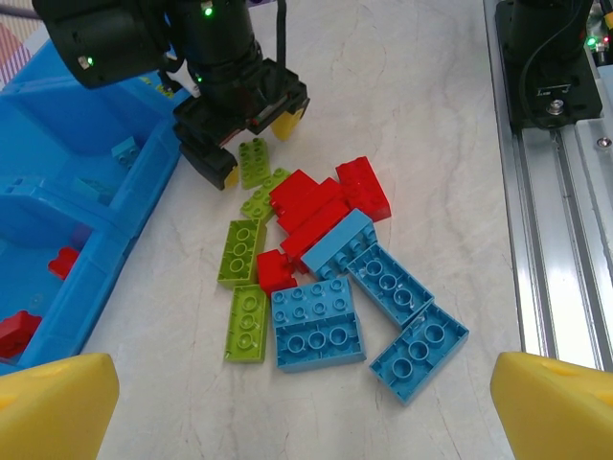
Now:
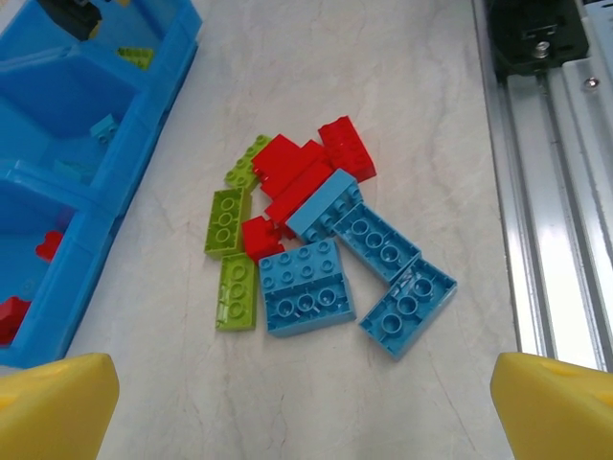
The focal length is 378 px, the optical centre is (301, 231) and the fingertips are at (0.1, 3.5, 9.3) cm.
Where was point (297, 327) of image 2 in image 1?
[307, 364]
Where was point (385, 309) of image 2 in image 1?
[395, 352]
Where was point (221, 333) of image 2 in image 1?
[229, 364]
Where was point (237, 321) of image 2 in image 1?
[246, 353]
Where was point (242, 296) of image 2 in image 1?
[252, 328]
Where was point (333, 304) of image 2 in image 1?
[344, 343]
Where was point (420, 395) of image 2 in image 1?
[428, 443]
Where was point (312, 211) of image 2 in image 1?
[328, 248]
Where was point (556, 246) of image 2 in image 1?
[567, 301]
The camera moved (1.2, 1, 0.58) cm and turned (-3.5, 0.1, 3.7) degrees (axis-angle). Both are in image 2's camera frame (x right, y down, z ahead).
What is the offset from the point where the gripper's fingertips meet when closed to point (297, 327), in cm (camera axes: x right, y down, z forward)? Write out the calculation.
Same point in image 1: (307, 364)
Lens distortion: small
Corrected for the turn = (307, 364) rotated by (3.5, -0.1, -3.7) degrees = (314, 338)
Parallax in x = 314 - 297 = 17 px
Pixels from centre = 314 - 301 = 13 px
Depth = (focal length · move right - pixels from centre · move ahead) / parallax = (378 · 1.2 - 13 · 0.58) / 17 = (453.6 - 7.54) / 17 = 446.06 / 17 = 26.2 cm
Right of the camera = (x - centre x) · depth / focal length = (297 - 301) · 26.2 / 378 = -0.3 cm
Down from the camera = (y - centre y) · depth / focal length = (327 - 231) · 26.2 / 378 = 6.7 cm
Offset = (right, down, depth) - fingertips = (-0.3, 6.7, 26.2) - (0.1, 3.5, 9.3) = (-0.4, 3.2, 16.9) cm
Would the fingertips close on that exact spot? no
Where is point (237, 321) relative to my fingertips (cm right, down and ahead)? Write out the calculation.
Same point in image 1: (246, 353)
Lens distortion: small
Corrected for the turn = (246, 353) rotated by (3.5, -0.1, -3.7) degrees = (253, 331)
Parallax in x = 253 - 237 = 16 px
Pixels from centre = 253 - 301 = -48 px
Depth = (focal length · move right - pixels from centre · move ahead) / parallax = (378 · 1.2 - (-48) · 0.58) / 16 = (453.6 - (-27.84)) / 16 = 481.44 / 16 = 30.1 cm
Right of the camera = (x - centre x) · depth / focal length = (237 - 301) · 30.1 / 378 = -5.1 cm
Down from the camera = (y - centre y) · depth / focal length = (321 - 231) · 30.1 / 378 = 7.2 cm
Offset = (right, down, depth) - fingertips = (-5.1, 7.2, 30.1) - (0.1, 3.5, 9.3) = (-5.2, 3.7, 20.8) cm
Would the fingertips close on that exact spot? no
